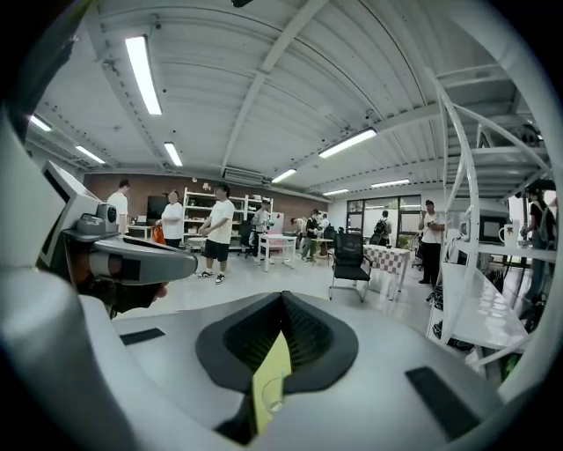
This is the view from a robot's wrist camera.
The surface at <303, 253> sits 393.5 cm from the camera.
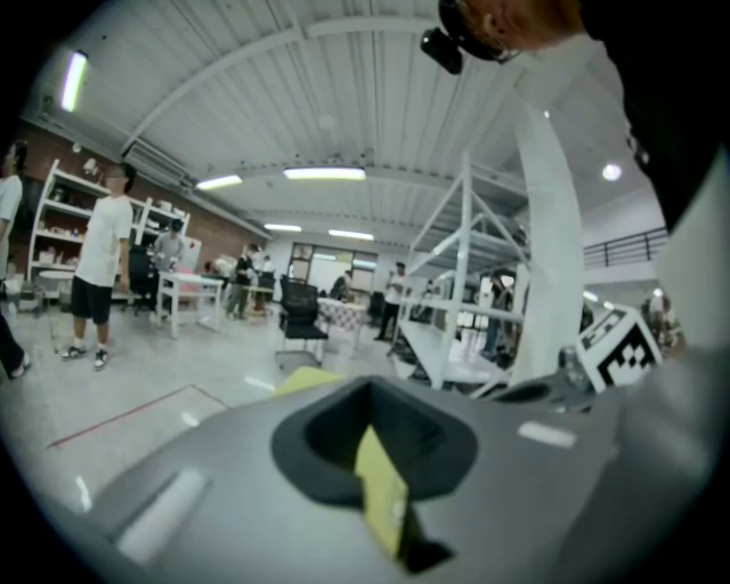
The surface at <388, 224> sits 413.2 cm from the camera.
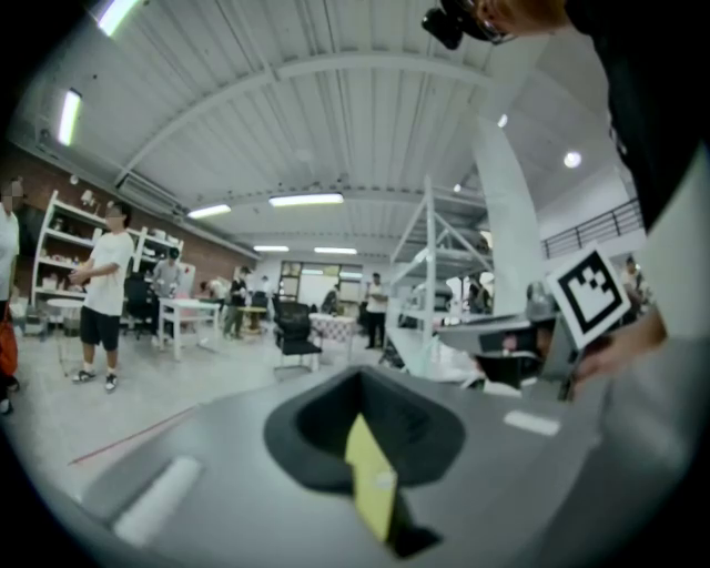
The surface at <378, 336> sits 361.0 cm from the camera.
